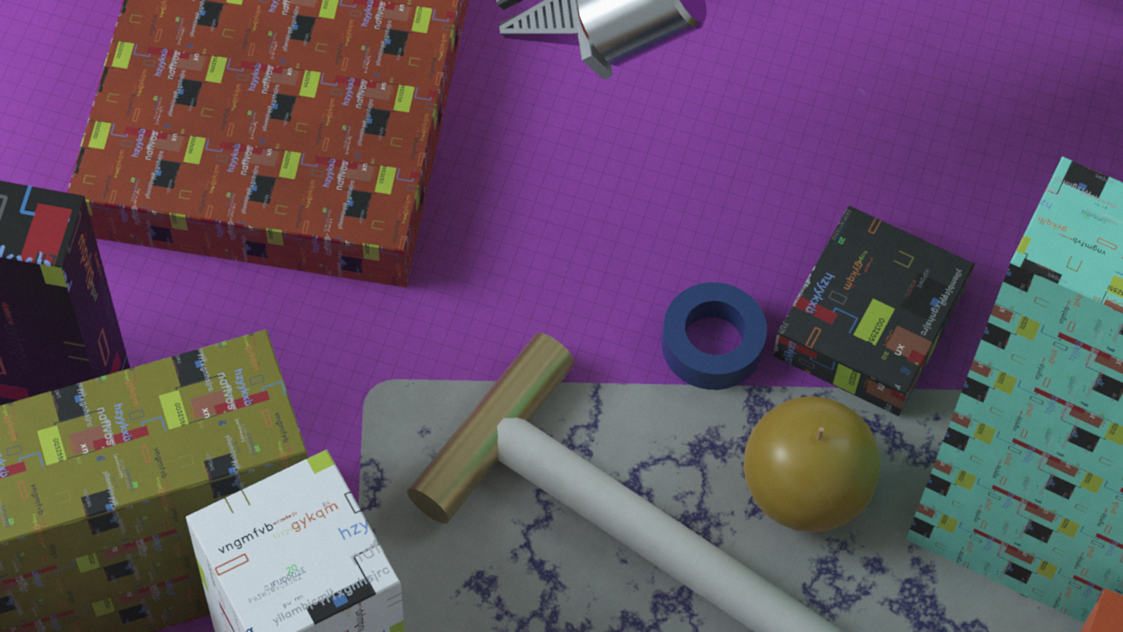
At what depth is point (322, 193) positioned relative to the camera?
1.379 metres

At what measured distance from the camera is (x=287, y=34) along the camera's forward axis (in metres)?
1.424

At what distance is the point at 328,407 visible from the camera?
4.486 feet

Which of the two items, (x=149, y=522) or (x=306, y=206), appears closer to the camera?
(x=149, y=522)

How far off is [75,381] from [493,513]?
0.222m

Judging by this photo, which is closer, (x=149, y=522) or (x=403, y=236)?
(x=149, y=522)

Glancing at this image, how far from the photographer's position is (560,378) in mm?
1361

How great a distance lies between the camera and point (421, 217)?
1420 millimetres

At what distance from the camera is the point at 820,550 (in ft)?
4.389

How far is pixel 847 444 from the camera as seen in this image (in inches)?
51.10

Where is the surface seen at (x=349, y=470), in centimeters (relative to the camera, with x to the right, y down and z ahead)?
(-11.0, 8.0, 135.1)

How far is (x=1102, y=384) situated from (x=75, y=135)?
606mm

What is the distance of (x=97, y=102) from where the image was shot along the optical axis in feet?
4.596

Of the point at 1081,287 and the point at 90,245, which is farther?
the point at 90,245

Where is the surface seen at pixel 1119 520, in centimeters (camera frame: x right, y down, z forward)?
(25.9, 9.5, 121.5)

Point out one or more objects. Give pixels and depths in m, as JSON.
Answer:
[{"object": "box", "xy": [873, 310], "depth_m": 1.369}, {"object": "hammer", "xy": [592, 494], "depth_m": 1.322}]

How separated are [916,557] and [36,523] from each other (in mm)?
451

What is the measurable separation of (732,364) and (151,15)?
14.63 inches
